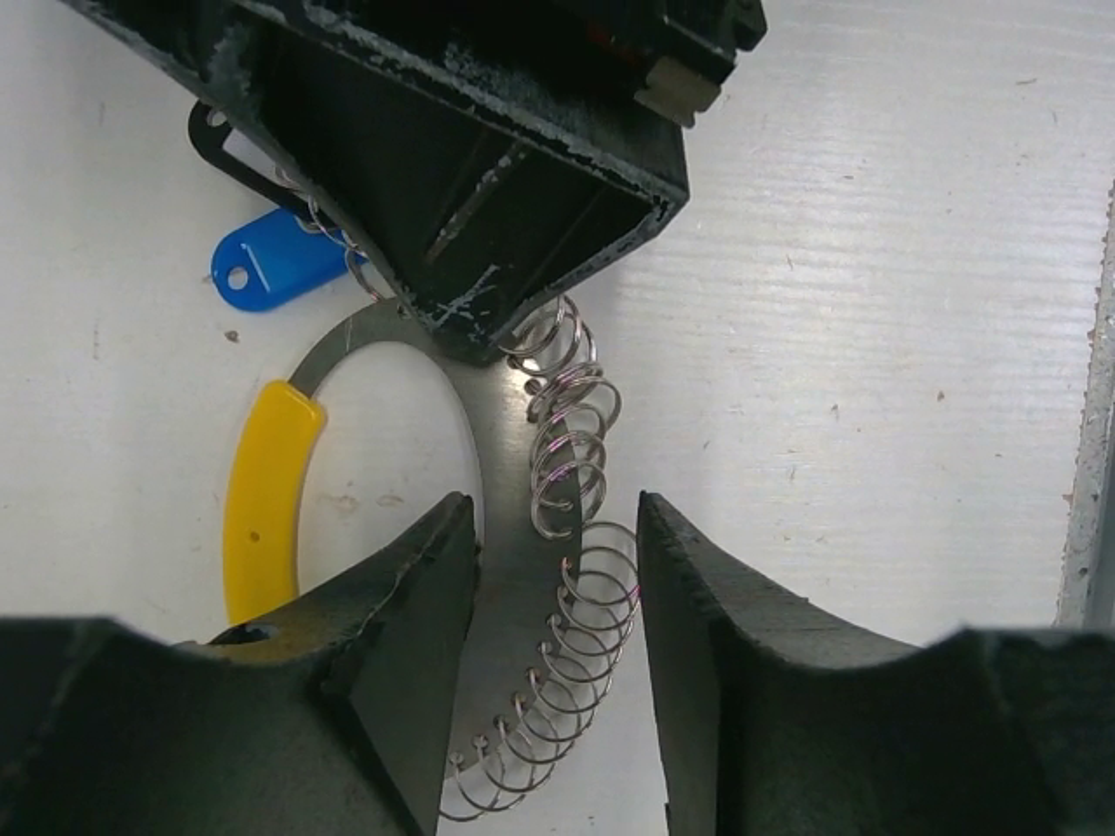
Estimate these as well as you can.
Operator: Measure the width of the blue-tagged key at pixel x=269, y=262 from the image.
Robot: About 22 mm.
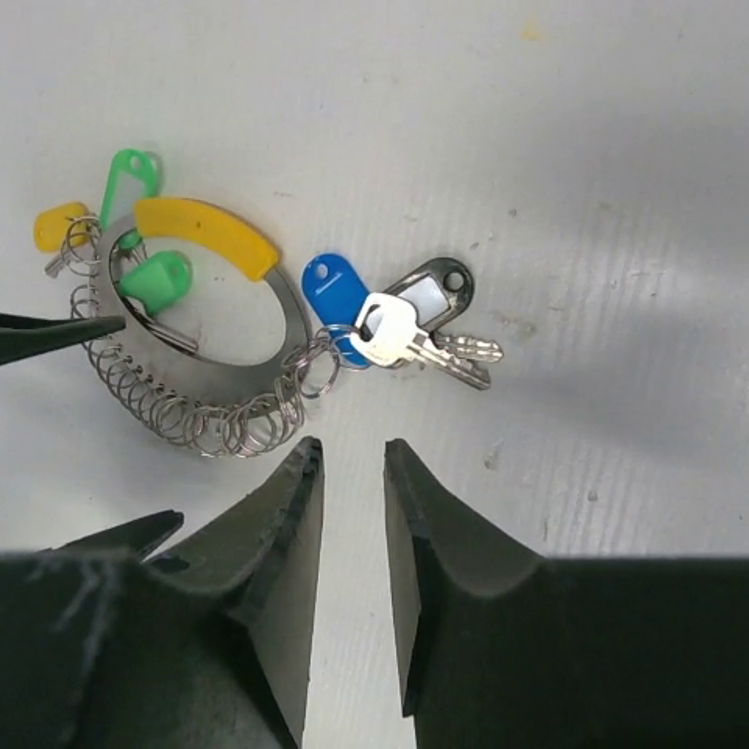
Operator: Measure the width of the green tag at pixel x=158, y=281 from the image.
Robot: About 24 mm.
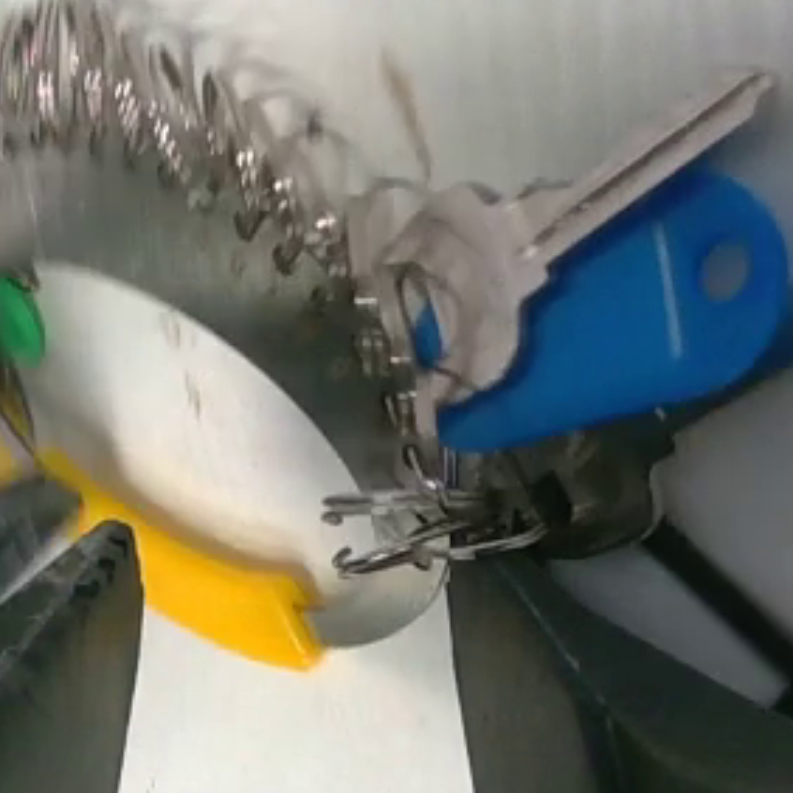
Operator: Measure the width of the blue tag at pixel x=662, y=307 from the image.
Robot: About 18 mm.
